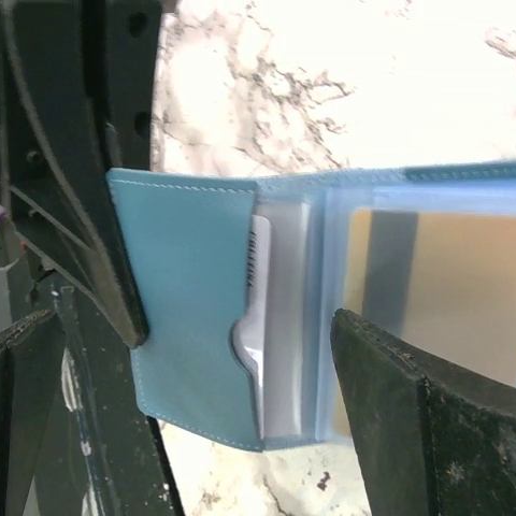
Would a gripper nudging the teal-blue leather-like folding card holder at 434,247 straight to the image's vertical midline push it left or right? left
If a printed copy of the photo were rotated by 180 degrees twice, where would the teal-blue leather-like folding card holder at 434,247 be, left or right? right
